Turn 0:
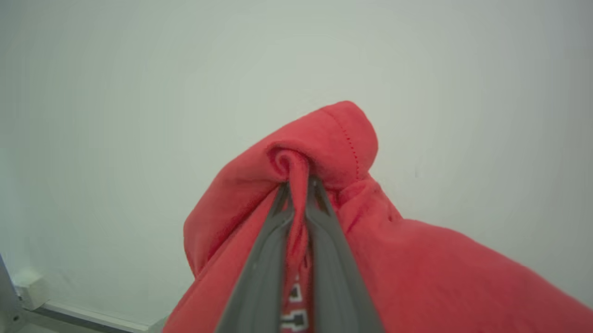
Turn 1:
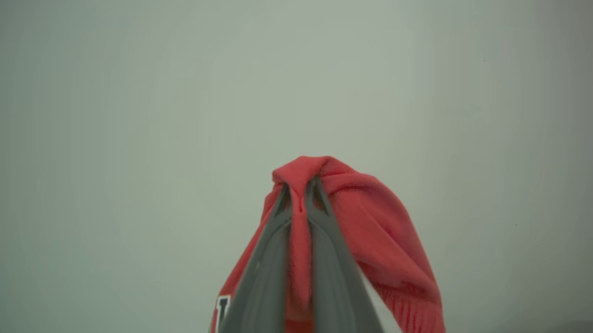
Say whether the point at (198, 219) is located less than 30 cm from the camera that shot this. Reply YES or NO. NO.
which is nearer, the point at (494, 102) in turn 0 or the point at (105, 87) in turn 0 The point at (494, 102) in turn 0.
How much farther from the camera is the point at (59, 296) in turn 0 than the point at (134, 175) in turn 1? 20.1 cm.
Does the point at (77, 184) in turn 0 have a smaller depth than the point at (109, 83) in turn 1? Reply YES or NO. NO.
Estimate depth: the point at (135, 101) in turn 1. 41.5 cm.
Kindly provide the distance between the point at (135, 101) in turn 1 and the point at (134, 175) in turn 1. 14.0 cm.
